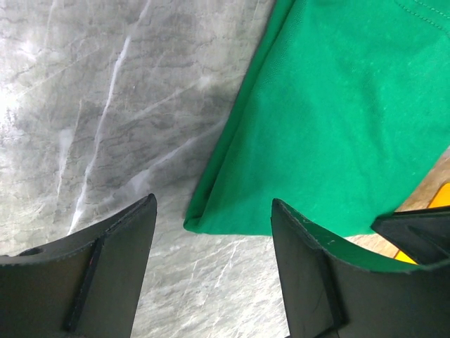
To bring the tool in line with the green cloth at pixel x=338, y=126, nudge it right.
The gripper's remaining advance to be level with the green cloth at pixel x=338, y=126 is 6.6 cm.
